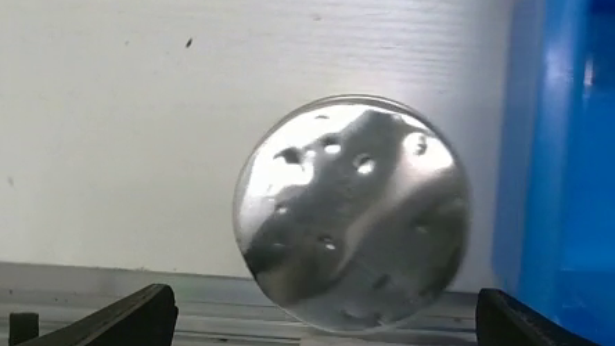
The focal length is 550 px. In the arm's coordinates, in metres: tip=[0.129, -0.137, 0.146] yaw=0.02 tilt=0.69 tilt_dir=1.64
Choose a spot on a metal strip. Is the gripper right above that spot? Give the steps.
Metal strip: at (230, 325)
Spot straight below the gripper: (321, 298)
Error right in the image ~ -0.063 m
Error up in the image ~ -0.063 m
Image right, in the arm's axes = (cos(yaw), sin(yaw)) = (cos(0.02), sin(0.02)) = (1.000, 0.020)
Image up, in the arm's axes = (-sin(yaw), cos(yaw)) = (-0.020, 1.000)
Move = error right * image right + error up * image up = -0.063 * (1.000, 0.020) + (-0.063) * (-0.020, 1.000) = (-0.062, -0.064) m
Goal = tip + move = (0.129, -0.137) + (-0.062, -0.064) = (0.067, -0.201) m
Distance to move = sqrt((-0.062)**2 + (-0.064)**2) = 0.089 m
Lined up (within 0.02 m)? 0.089 >= 0.02, so no
